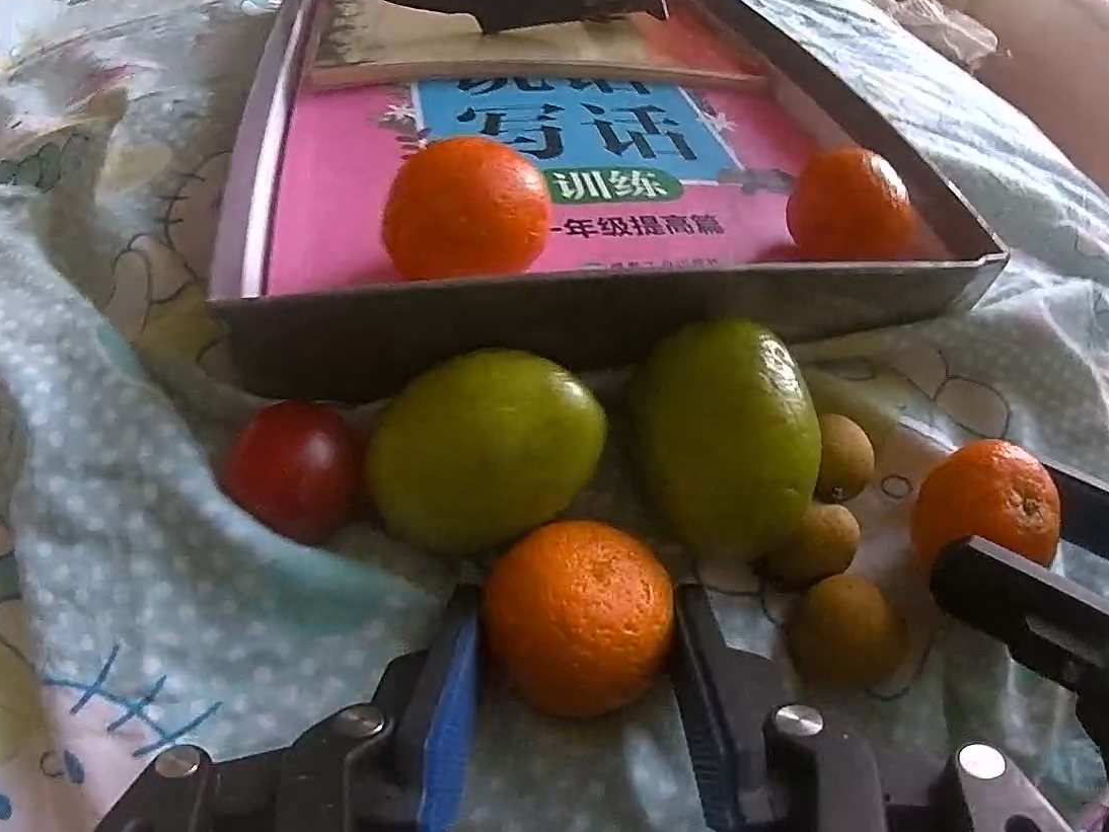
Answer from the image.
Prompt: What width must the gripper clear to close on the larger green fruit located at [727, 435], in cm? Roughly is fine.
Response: ~4 cm

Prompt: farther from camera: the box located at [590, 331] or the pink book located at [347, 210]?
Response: The pink book

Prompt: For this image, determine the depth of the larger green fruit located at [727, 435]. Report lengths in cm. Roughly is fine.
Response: ~13 cm

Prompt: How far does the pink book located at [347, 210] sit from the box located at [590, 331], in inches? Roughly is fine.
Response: ~4 in

